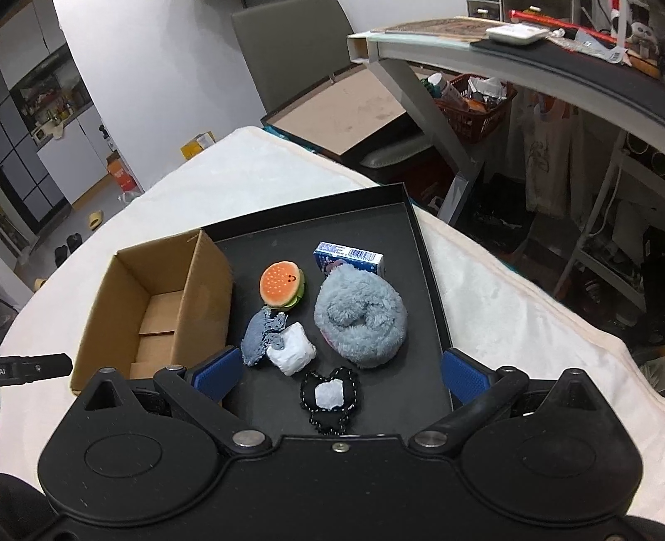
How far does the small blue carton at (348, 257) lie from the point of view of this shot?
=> about 31.4cm
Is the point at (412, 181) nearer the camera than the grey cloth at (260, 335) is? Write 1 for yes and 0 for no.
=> 0
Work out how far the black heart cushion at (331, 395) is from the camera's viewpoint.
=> about 26.7cm
